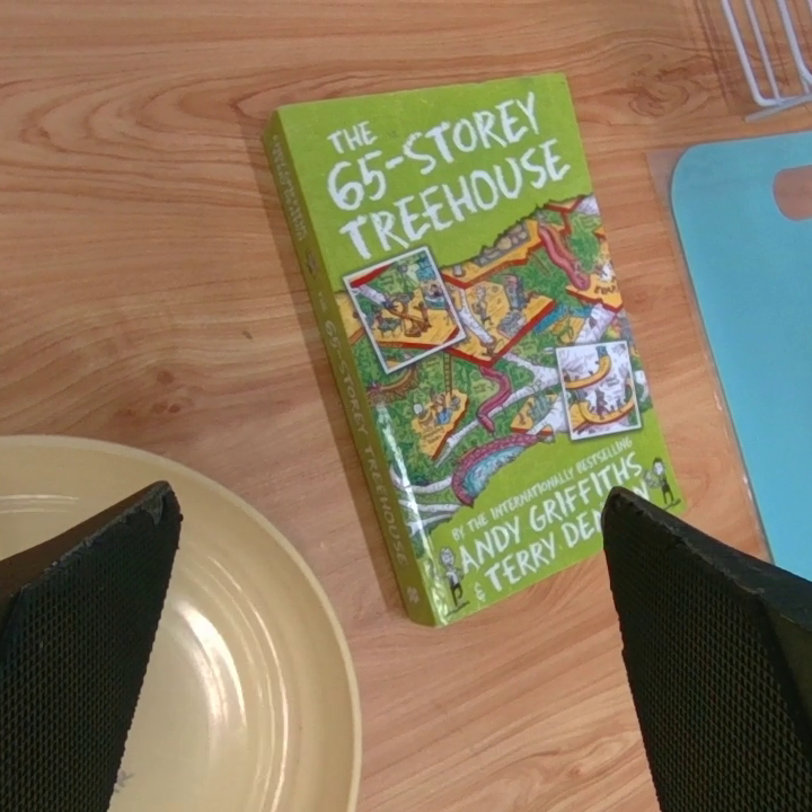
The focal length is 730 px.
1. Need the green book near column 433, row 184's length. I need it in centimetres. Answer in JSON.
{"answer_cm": 20}
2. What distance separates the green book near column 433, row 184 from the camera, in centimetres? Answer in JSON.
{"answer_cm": 28}
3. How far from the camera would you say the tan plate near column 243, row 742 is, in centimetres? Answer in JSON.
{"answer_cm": 24}
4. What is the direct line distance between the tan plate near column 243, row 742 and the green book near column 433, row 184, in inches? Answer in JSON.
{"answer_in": 8}
